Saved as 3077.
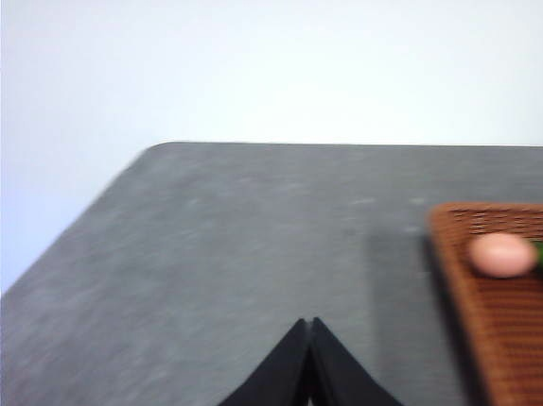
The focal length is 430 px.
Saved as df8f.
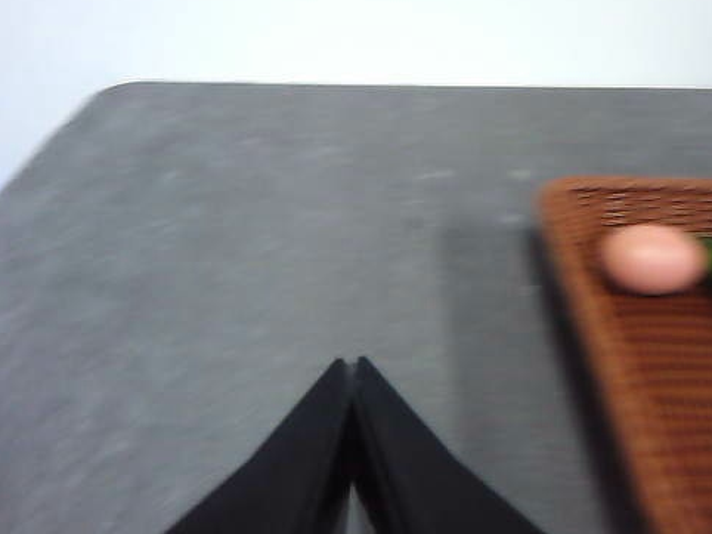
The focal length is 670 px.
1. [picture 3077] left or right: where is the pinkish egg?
right
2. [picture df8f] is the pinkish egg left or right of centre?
right
